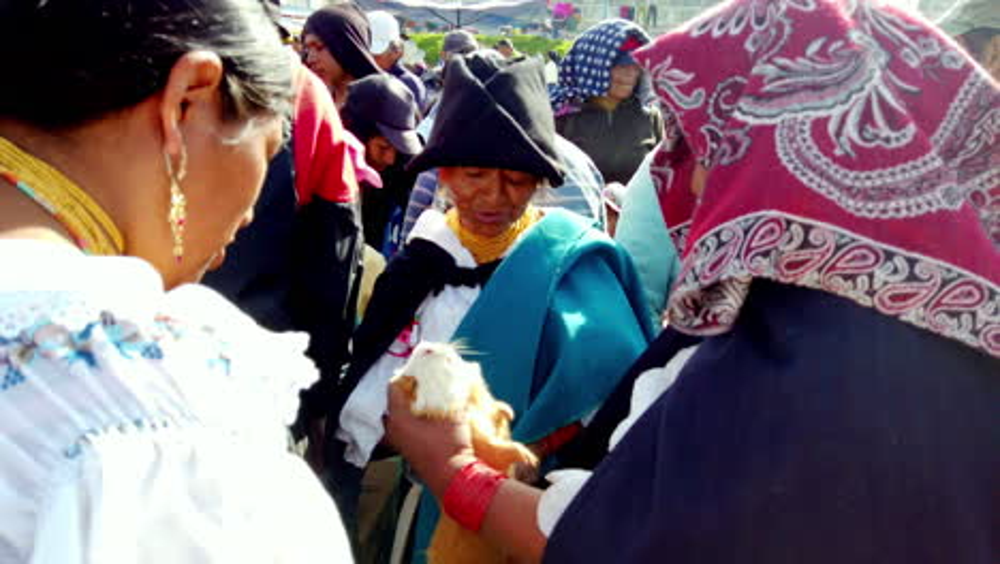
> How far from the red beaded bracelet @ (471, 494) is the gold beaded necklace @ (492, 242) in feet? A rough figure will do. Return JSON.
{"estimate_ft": 2}
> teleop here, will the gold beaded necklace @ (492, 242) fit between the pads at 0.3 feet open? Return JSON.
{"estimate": false}
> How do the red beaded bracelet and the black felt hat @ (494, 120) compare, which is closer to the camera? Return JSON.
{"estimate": "red beaded bracelet"}
